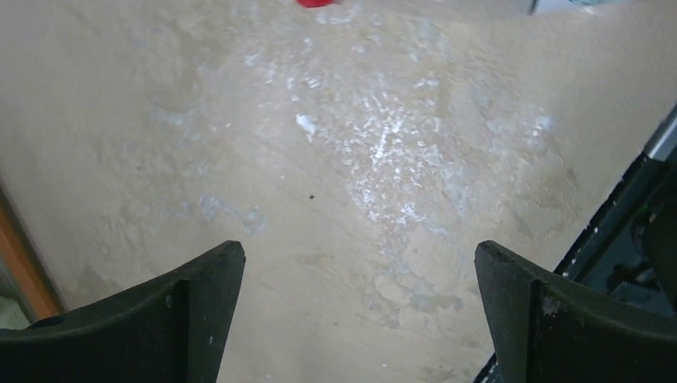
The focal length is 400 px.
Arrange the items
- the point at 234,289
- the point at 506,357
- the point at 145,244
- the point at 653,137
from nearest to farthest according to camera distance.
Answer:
the point at 506,357 → the point at 234,289 → the point at 653,137 → the point at 145,244

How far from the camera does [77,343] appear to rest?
65 mm

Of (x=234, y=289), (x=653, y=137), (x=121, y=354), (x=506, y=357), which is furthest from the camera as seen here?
(x=653, y=137)

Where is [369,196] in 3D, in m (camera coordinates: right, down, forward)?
(0.024, 0.004, 0.296)

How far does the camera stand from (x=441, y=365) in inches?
16.08

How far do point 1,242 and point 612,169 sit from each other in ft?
1.720

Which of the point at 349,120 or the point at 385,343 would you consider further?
the point at 385,343

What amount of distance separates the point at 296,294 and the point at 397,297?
9.9cm

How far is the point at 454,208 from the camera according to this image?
0.285m

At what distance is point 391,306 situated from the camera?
366mm

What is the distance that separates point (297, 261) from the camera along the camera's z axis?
358mm

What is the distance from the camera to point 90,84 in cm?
29.2

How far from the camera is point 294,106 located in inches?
10.46

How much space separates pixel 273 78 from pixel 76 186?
0.225m

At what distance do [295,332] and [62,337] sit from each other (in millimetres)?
385

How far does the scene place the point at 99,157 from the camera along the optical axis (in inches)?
13.13

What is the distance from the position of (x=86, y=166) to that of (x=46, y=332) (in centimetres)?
31.9

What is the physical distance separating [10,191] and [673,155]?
0.529 m

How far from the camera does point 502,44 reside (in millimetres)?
213

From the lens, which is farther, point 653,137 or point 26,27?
point 26,27

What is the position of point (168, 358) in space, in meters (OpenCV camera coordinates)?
(-0.040, 0.039, 0.094)

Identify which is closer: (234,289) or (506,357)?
(506,357)

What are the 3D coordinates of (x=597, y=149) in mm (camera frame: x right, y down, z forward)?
(158, -26, 233)
